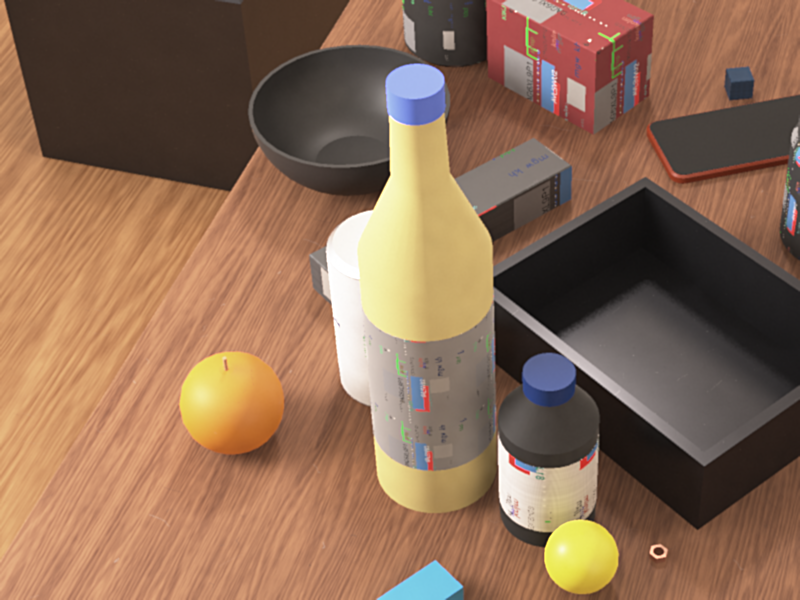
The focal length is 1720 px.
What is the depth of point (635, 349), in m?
1.15
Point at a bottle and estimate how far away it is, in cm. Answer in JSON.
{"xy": [428, 314], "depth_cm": 94.6}
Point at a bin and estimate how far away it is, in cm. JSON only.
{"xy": [664, 343], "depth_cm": 115.5}
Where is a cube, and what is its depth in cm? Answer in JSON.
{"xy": [739, 83], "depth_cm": 133.8}
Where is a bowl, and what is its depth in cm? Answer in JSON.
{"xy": [330, 118], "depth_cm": 134.1}
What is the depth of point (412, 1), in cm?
136.9
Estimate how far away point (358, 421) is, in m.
1.12
